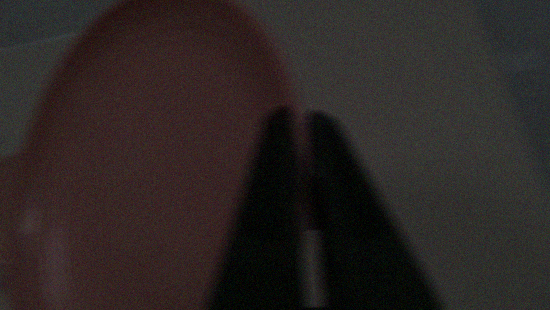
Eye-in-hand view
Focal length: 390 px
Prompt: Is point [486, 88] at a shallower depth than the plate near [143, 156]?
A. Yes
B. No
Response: B

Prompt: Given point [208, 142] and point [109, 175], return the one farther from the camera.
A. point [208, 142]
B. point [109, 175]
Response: B

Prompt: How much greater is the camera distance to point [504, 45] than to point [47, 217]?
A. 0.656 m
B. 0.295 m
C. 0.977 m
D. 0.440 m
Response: D

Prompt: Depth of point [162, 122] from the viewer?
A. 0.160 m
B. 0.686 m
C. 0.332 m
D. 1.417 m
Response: A

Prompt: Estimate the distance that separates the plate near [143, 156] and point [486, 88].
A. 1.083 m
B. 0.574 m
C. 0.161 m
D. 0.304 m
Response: D

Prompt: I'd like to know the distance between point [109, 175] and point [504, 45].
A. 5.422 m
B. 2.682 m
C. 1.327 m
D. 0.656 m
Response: D

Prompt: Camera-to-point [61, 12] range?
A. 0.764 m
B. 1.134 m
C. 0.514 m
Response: A

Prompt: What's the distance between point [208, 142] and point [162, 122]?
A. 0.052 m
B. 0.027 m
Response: B

